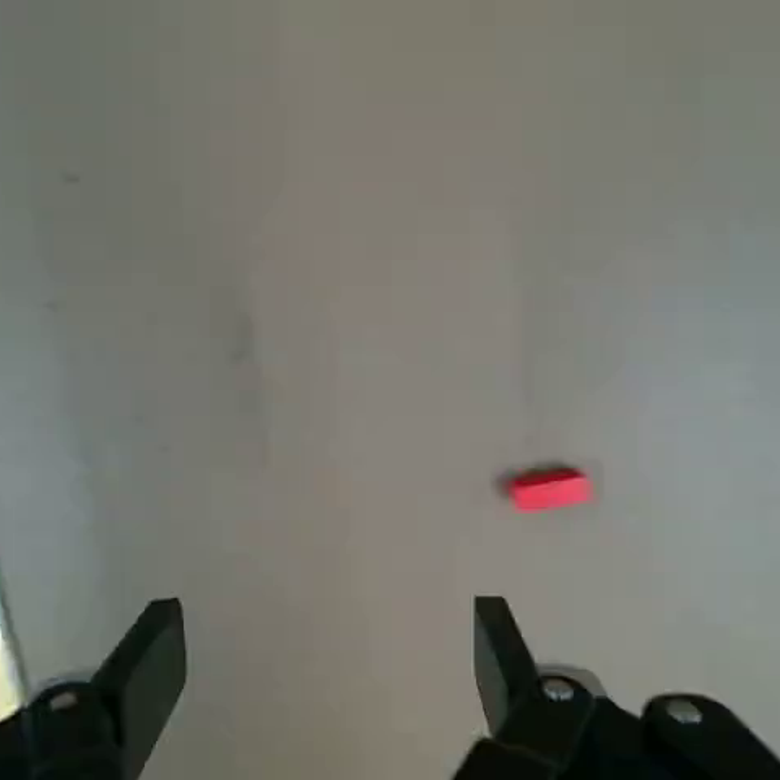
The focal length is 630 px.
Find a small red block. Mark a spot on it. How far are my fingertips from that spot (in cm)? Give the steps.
Where the fingertips would meet: at (333, 613), depth ≈ 15.6 cm
Small red block: at (537, 491), depth ≈ 27.3 cm
Ahead = object depth − fingertip depth = 27.3 − 15.6 = 11.7 cm
Right of the fingertips ≈ 8.2 cm
Down from the fingertips ≈ -1.2 cm
Total distance = √(ahead² + right² + down²) = √(11.7² + 8.2² + (-1.2)²) = 14.3 cm
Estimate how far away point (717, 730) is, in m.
0.09
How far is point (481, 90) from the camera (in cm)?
24.7
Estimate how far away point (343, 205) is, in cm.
26.1
